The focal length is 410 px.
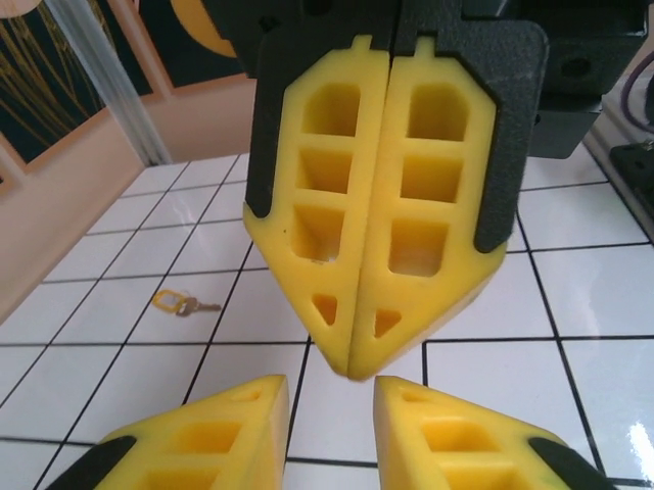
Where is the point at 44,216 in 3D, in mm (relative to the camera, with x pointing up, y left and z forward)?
(45, 416, 593)

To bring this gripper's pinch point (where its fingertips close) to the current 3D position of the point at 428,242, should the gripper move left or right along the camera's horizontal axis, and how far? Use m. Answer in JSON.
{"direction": "right", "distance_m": 0.019}

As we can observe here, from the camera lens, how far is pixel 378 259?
76 millimetres

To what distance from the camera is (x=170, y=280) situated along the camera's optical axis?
476mm

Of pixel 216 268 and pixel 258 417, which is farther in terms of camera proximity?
pixel 216 268

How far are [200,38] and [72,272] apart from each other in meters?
0.422

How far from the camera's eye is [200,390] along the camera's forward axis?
13.65 inches

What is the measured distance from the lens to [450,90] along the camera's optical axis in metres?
0.073

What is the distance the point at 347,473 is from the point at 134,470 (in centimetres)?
24.7

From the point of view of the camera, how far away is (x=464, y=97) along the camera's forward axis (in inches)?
2.83

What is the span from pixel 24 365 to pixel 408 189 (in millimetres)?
495

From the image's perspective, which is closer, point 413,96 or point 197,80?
point 413,96

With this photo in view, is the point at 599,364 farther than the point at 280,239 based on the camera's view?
Yes

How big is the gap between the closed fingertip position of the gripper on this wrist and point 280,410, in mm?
14

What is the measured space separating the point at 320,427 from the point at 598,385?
0.196 meters

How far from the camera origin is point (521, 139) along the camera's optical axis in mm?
70

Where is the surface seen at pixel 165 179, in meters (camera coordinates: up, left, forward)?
(0.118, 0.276, 0.694)

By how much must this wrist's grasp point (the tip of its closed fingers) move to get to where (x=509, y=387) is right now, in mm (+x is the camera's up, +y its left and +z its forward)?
(-66, -130, 193)

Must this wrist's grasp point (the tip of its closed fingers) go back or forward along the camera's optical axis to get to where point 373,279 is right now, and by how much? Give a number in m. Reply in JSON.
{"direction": "back", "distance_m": 0.017}

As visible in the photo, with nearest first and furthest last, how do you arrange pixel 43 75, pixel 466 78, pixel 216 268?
pixel 466 78 < pixel 216 268 < pixel 43 75

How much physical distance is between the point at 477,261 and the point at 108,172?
2.567 ft

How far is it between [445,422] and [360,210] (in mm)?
41

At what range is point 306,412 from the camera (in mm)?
309

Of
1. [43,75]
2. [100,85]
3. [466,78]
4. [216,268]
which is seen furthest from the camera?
[100,85]

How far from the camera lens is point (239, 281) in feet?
1.459

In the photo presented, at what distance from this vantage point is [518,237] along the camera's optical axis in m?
0.396

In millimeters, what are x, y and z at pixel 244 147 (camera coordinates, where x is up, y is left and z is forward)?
(193, 155, 779)
